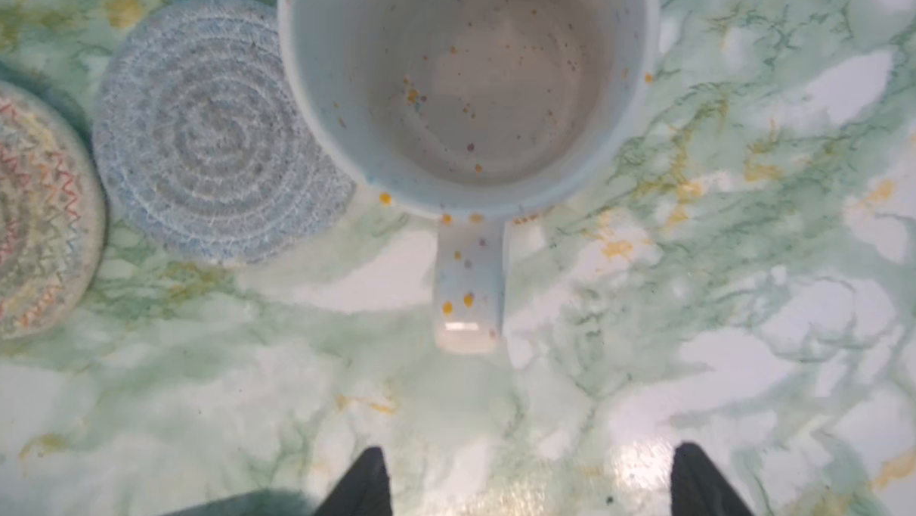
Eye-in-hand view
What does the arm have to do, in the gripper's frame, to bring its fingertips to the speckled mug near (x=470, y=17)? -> 20 millimetres left; 53 millimetres up; 150 millimetres forward.
